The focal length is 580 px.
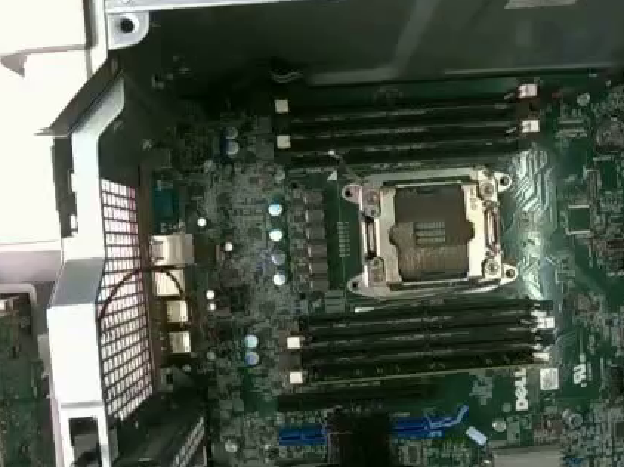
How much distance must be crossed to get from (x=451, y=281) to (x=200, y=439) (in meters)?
0.17

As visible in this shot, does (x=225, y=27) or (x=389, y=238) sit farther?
(x=389, y=238)

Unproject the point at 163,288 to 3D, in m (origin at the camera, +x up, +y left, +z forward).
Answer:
(-0.031, 0.082, 0.323)

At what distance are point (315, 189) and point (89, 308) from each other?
0.569ft

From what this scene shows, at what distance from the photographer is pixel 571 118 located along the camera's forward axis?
0.35 metres

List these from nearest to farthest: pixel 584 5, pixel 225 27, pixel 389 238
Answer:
1. pixel 225 27
2. pixel 584 5
3. pixel 389 238

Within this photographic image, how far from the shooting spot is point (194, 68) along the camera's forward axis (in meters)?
0.30

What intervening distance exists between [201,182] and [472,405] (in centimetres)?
21.2

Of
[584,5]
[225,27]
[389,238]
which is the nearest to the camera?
[225,27]

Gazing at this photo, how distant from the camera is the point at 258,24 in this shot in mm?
237

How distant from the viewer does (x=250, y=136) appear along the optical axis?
35.1 centimetres

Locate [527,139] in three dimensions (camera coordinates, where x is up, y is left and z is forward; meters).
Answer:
(0.056, -0.128, 0.347)

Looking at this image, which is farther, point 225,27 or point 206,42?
point 206,42

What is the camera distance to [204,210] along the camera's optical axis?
13.80 inches

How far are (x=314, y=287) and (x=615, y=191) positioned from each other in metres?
0.19

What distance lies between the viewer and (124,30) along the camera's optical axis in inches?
8.14

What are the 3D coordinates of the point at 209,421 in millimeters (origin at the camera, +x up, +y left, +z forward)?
(-115, 62, 349)

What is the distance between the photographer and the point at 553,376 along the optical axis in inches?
13.69

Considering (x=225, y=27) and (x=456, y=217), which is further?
(x=456, y=217)

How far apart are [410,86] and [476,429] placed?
0.694ft

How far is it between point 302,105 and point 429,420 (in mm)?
201

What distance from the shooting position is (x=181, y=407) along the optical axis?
31.6 centimetres

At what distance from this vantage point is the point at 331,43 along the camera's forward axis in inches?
11.16
